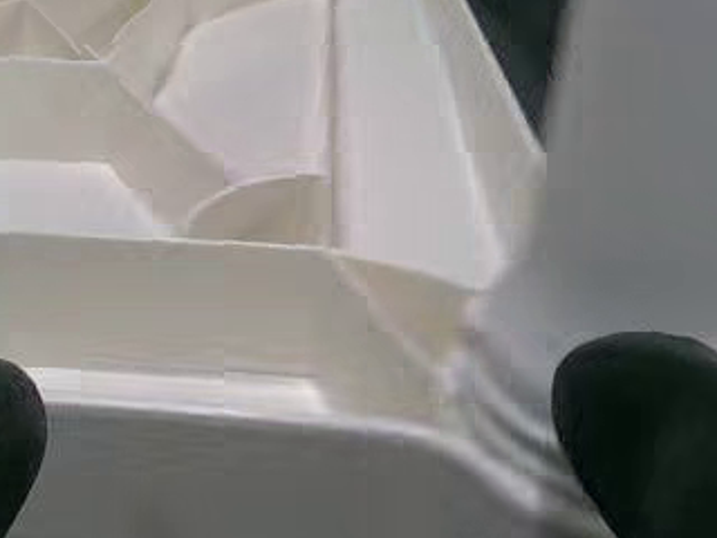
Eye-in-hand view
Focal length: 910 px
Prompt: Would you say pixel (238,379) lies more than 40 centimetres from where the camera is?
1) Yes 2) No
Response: 2) No

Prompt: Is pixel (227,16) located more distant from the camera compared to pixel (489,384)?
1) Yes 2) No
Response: 1) Yes

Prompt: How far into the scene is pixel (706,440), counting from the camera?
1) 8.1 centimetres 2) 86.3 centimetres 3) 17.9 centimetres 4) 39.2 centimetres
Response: 1) 8.1 centimetres

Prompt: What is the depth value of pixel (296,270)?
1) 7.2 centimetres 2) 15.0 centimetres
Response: 2) 15.0 centimetres

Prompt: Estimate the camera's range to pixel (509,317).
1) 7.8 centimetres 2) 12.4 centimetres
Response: 2) 12.4 centimetres

